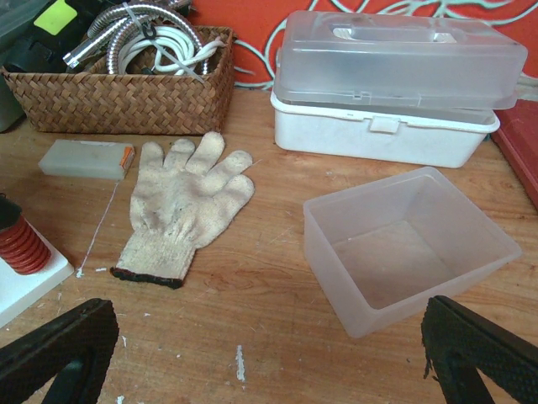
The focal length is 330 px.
Quick check: fingertips to the pale plastic block at pixel x=107, y=160, along the approach axis, how far?
a) 0.19 meters
b) 0.29 meters
-> b
does the white box at pixel x=441, y=138 fall within 0.2 meters of gripper tips
a) Yes
b) No
-> b
Does the TCP fall short of the large red coil spring at pixel x=23, y=250 after 0.2 meters along its heading?
a) No
b) Yes
-> a
In which direction and by how much should the end effector translate sideways to align with the large red coil spring at pixel x=23, y=250?
a) right by 0.20 meters
b) left by 0.20 meters
-> b
How much lateral travel brings the tool tip in line with the pale plastic block at pixel x=107, y=160?
a) right by 0.19 meters
b) left by 0.19 meters
-> b
